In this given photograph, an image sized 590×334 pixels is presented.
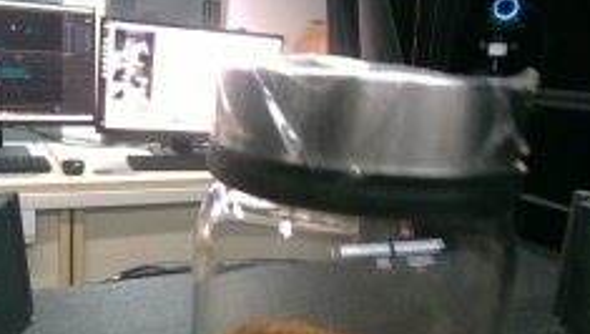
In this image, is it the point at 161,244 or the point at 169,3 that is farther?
the point at 169,3

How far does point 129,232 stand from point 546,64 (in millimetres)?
1098

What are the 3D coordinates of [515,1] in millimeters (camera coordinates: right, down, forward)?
(511, -387, 1342)

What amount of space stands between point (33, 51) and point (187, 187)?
601 millimetres

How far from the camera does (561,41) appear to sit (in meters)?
1.29

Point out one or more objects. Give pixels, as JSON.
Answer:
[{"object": "jar", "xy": [357, 287]}]

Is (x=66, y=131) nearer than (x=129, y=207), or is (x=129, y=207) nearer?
(x=129, y=207)

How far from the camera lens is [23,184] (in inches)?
50.16

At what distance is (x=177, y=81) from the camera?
173.7 cm

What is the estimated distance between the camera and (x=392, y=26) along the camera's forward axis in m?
1.45

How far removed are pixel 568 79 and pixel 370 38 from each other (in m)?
0.47

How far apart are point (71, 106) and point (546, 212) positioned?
1.33 meters

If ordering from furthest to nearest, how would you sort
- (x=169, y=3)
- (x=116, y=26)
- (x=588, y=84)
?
(x=169, y=3)
(x=116, y=26)
(x=588, y=84)

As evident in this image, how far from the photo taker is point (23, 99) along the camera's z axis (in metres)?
1.51

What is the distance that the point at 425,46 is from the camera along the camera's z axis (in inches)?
55.83

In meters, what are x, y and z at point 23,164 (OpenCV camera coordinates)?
(-0.743, -0.007, 1.424)

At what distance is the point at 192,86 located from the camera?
1.76m

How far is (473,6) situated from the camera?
141.6 cm
